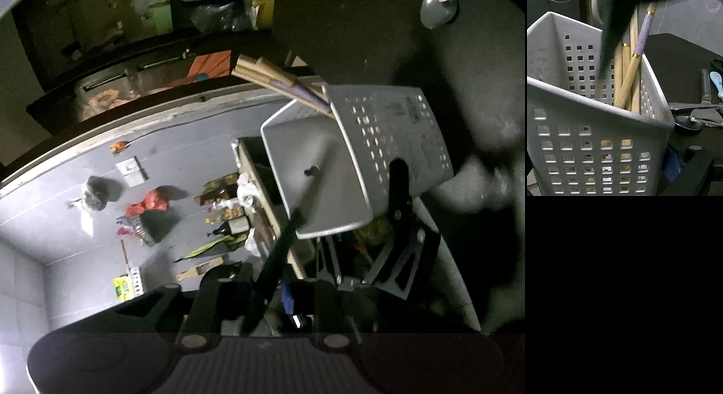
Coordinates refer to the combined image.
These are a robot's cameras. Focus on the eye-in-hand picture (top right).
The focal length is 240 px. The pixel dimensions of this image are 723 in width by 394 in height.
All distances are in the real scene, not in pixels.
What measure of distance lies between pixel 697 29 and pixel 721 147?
417 mm

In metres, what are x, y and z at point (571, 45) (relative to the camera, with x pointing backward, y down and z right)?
(-0.205, -0.046, -0.046)

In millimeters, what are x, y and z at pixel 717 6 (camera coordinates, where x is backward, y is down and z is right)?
(-540, -221, 236)

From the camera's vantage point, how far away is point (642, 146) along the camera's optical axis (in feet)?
0.349

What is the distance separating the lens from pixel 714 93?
16.40 inches

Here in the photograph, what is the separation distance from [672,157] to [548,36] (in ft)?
0.428

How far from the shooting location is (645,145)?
0.348 ft

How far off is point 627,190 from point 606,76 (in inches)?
4.60

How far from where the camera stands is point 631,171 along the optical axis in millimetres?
116

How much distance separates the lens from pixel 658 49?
0.597 m

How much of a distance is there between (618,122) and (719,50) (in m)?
0.557

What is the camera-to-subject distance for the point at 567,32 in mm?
199

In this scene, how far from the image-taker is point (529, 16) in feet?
3.465

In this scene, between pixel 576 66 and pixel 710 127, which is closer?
pixel 576 66

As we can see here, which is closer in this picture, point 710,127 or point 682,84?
point 710,127

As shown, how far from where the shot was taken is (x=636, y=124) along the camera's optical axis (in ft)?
0.325

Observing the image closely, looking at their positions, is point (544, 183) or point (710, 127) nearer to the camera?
point (544, 183)

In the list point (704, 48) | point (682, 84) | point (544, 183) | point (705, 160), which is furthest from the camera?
point (704, 48)

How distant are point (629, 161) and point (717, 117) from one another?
27.2 centimetres

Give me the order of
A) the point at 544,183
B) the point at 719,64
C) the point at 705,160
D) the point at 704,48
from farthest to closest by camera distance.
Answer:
the point at 704,48 → the point at 719,64 → the point at 544,183 → the point at 705,160

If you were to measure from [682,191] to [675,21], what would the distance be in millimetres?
689

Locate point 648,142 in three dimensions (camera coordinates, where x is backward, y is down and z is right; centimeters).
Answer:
(-10.5, 2.0, 1.1)

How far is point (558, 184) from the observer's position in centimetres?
12.2
